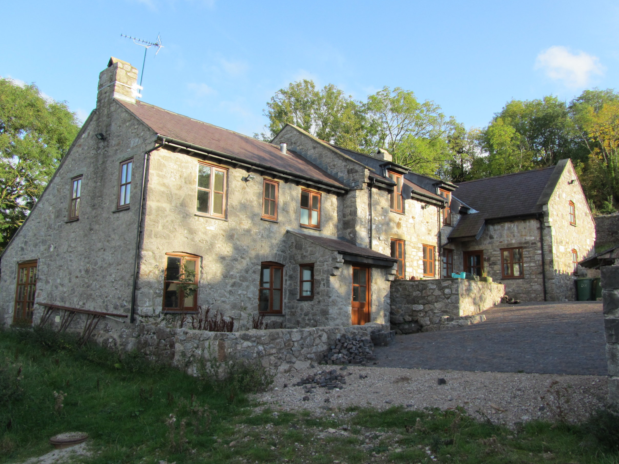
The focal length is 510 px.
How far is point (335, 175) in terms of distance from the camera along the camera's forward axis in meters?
21.0

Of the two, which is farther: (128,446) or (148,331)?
(148,331)

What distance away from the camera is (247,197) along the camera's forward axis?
16.7m

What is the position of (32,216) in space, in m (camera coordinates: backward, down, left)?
(-19.24, -0.58, 10.43)

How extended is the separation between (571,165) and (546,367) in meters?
21.1

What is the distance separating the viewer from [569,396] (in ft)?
24.9

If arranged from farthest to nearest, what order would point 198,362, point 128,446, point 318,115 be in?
point 318,115
point 198,362
point 128,446

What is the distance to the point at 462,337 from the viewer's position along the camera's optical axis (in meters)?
15.1

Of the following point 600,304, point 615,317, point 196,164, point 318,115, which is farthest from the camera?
point 318,115

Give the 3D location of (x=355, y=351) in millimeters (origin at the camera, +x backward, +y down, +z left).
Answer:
(-12926, 3051, -1177)

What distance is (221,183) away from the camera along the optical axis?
16126 millimetres

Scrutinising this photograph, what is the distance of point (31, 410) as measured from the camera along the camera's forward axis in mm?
9082

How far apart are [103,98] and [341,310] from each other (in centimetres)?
1078

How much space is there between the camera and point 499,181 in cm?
2911

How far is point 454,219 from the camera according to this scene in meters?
27.1

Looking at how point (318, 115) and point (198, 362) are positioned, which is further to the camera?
point (318, 115)

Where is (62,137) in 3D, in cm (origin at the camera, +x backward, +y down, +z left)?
(-2883, -536, 1397)

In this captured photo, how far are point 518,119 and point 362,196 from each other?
33.4 meters

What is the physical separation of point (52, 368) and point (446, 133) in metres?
35.6

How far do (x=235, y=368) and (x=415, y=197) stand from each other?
15723 mm

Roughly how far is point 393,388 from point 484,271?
17.9 metres

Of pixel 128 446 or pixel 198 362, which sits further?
pixel 198 362

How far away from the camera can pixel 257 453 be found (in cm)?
700
